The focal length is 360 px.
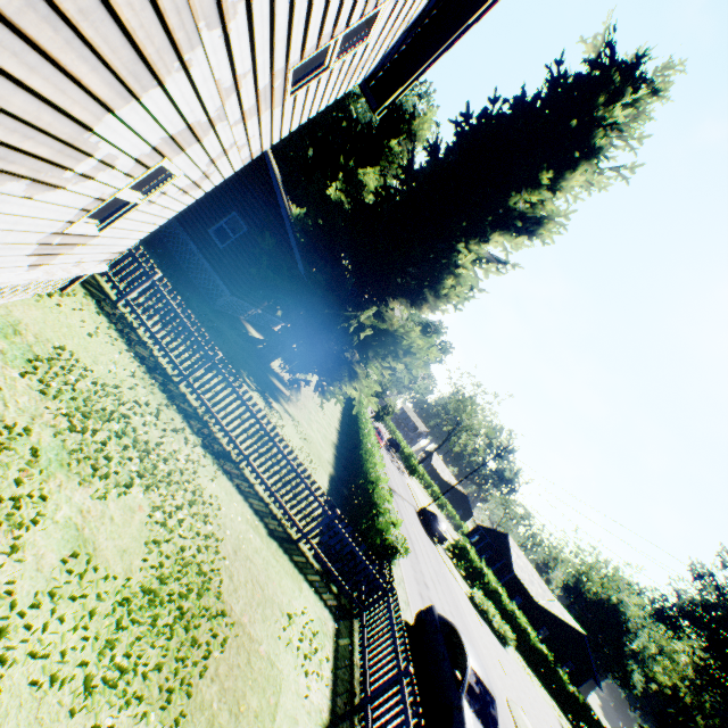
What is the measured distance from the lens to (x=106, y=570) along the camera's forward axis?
4375 mm

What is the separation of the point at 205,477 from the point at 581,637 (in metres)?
52.2

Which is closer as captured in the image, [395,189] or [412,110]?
[395,189]

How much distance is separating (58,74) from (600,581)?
85.5 meters

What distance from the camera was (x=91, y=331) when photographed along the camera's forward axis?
288 inches

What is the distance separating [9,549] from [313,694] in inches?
207

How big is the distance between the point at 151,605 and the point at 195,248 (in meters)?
16.0

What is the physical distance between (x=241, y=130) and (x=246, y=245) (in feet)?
41.2

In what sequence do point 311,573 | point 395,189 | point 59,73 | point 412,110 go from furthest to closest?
1. point 412,110
2. point 395,189
3. point 311,573
4. point 59,73

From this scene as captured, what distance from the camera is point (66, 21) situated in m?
2.03

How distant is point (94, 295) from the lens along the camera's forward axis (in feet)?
27.4

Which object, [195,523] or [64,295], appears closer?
[195,523]

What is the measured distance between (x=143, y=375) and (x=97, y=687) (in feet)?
18.5

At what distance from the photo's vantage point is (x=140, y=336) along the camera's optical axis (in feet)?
29.6

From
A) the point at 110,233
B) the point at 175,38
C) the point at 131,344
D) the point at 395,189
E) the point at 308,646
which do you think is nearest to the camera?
the point at 175,38

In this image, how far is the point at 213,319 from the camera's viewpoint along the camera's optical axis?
16031mm

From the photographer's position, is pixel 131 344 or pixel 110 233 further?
pixel 131 344

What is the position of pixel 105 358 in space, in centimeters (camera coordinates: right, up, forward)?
(-506, 10, 712)

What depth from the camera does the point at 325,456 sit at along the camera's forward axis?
17922 millimetres

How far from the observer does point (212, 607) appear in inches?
212

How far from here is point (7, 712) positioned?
291cm

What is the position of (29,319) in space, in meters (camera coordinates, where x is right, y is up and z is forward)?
(-5.51, 0.74, 5.98)

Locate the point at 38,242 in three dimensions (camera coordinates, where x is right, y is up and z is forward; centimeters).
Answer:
(-392, 146, 438)
